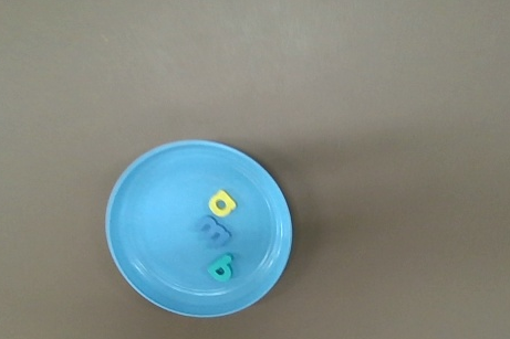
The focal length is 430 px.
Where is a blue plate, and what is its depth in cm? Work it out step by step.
Pixel: (200, 223)
Opposite edges: (106, 228), (291, 228)
Apparent size = 291 − 106 = 185 px
Physical size ≈ 19.6 cm
Depth = focal length × physical size / apparent size = 430 × 19.6 / 185 = 45.6 cm
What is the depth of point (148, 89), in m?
0.436
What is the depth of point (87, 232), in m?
0.487
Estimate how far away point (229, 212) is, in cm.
46.2
